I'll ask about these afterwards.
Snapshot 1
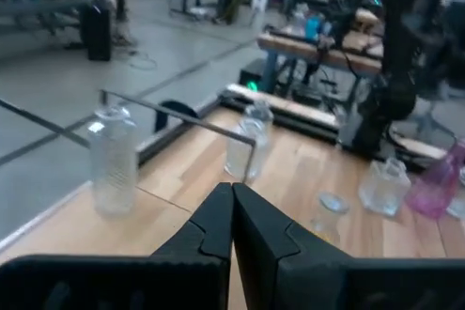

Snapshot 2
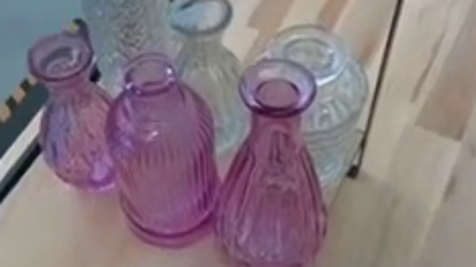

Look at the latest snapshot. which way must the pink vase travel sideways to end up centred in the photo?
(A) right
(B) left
(A) right
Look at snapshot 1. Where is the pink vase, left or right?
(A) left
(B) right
(B) right
